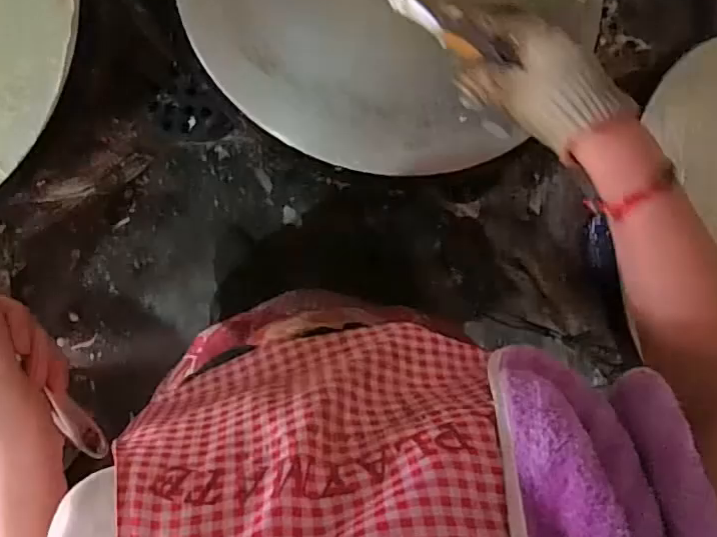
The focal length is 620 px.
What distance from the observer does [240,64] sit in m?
0.47

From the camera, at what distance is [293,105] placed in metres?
0.48

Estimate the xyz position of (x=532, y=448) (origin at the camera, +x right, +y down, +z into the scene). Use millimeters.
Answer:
(76, 77, 249)

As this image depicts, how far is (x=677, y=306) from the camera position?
342 mm

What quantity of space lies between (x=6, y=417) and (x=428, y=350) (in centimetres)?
24.7

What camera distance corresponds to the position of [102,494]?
25.5 centimetres

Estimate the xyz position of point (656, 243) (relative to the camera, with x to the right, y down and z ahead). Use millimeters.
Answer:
(186, -11, 350)

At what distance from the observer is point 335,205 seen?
1.34 meters

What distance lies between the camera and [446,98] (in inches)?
19.11

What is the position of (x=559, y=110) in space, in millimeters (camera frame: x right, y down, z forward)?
(127, -93, 356)

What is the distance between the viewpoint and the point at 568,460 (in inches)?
9.23

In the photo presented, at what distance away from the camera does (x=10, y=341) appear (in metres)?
0.32

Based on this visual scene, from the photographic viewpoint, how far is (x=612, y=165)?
1.160 feet
